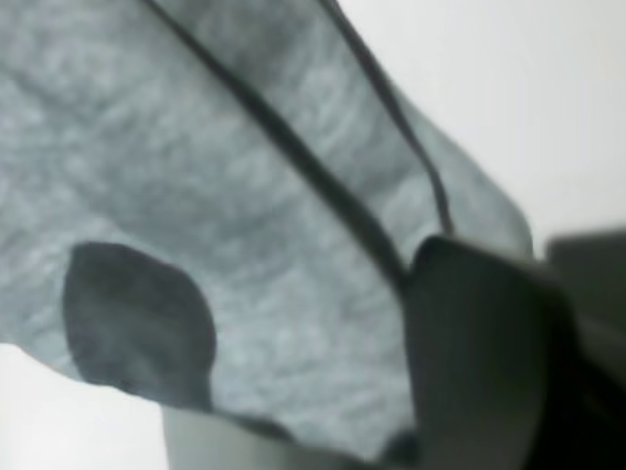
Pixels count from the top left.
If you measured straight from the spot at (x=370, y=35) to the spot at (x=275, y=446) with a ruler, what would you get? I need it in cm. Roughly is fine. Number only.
10
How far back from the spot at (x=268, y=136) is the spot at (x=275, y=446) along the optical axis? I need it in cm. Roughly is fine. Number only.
3
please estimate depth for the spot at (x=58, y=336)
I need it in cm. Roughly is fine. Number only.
18
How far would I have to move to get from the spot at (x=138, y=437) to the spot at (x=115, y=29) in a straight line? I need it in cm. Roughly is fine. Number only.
10
